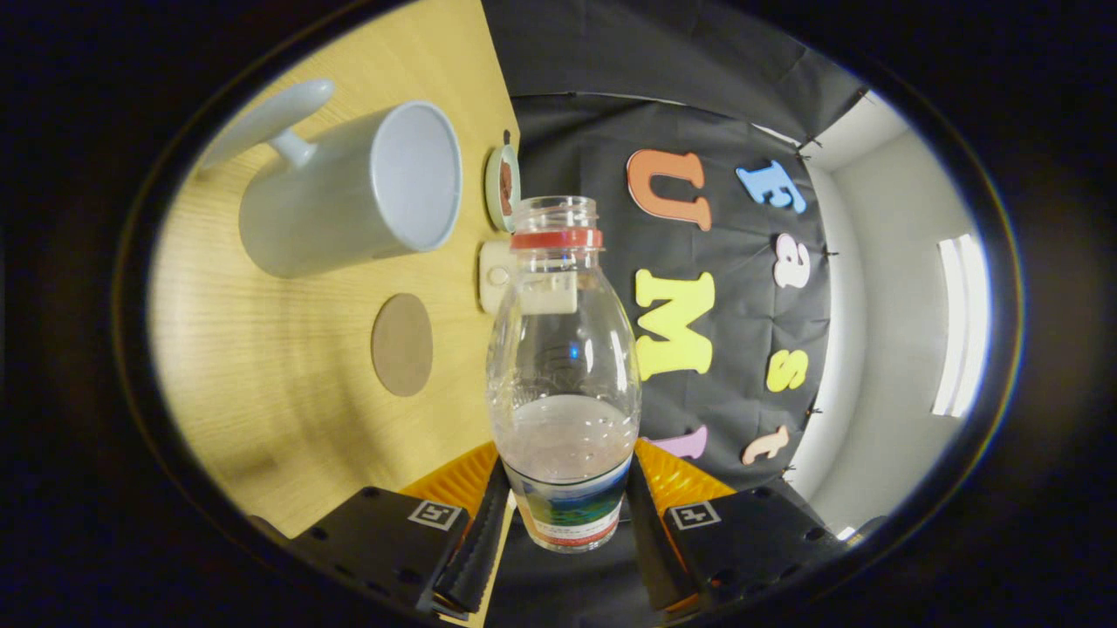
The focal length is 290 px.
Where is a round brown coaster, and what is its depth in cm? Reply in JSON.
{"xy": [402, 344], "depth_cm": 25.1}
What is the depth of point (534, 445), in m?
0.09
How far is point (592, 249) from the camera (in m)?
0.09
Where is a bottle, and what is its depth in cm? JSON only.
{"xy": [563, 366], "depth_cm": 9.0}
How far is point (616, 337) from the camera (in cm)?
9.6
